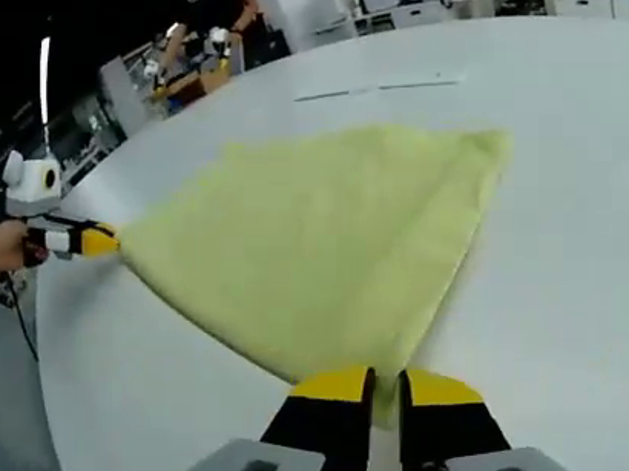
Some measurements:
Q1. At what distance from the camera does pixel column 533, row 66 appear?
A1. approximately 31.0 cm

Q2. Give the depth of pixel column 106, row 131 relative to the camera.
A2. approximately 445.1 cm

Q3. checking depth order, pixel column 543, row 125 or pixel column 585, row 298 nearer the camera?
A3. pixel column 585, row 298

